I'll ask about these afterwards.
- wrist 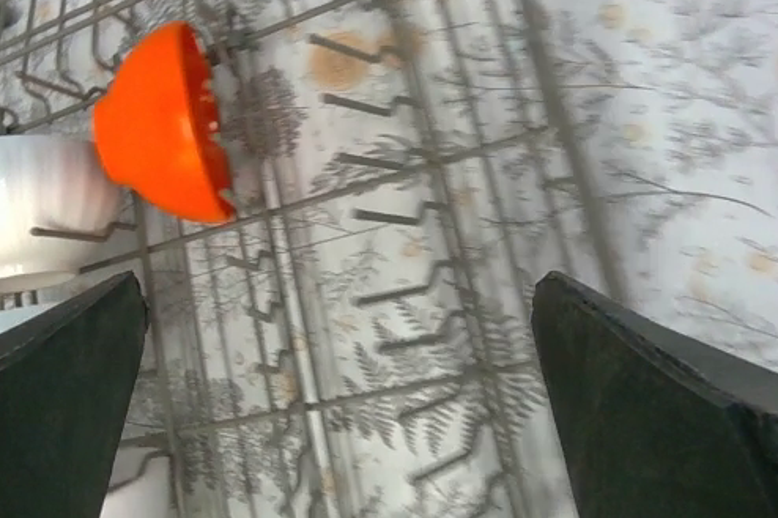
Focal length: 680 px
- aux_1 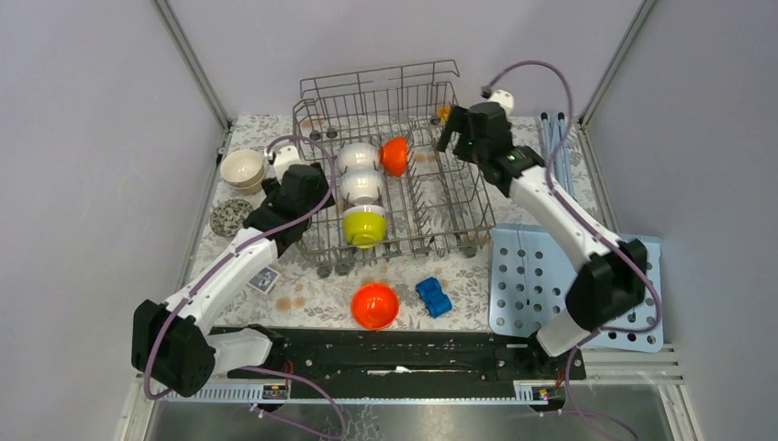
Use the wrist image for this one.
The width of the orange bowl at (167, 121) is 2.6 inches.
